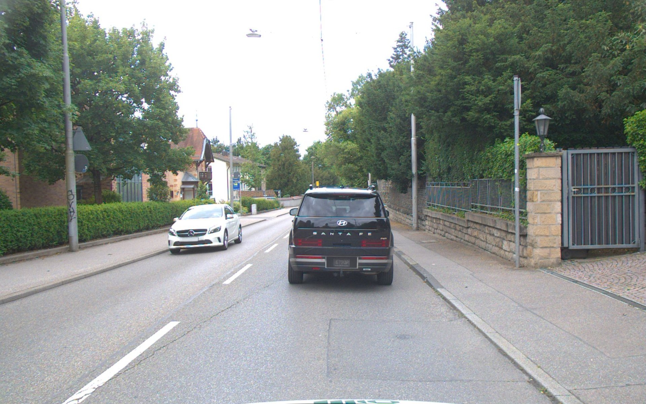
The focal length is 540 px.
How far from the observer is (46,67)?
15237mm

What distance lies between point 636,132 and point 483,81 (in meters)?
3.50

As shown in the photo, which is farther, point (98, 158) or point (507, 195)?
point (98, 158)

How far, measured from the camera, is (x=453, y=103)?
1350cm

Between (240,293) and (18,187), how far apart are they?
956 inches

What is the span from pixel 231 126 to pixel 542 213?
124 ft

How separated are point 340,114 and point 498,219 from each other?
60695 millimetres

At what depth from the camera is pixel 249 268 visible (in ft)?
39.5

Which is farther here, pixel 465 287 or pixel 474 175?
pixel 474 175

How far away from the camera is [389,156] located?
86.9 ft

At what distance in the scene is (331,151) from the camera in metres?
58.8

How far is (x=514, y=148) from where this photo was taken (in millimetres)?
11317

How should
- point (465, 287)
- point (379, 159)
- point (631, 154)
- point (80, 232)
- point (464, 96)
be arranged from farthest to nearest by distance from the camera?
point (379, 159), point (80, 232), point (464, 96), point (631, 154), point (465, 287)

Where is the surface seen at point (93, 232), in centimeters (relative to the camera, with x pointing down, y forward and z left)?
(120, 2008, 867)

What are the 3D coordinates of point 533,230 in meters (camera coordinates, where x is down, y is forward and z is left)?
(0.58, 10.47, -3.95)

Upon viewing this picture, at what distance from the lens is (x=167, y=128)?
95.0 feet

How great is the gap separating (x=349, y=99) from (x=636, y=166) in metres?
62.1

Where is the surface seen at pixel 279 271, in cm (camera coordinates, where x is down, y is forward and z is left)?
(146, 1138, 102)

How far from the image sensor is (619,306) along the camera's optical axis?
6958mm

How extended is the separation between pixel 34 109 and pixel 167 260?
6.14m

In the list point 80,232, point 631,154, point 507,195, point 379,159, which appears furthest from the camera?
point 379,159

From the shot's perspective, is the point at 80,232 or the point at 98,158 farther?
the point at 98,158

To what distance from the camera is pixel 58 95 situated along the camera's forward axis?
17421mm
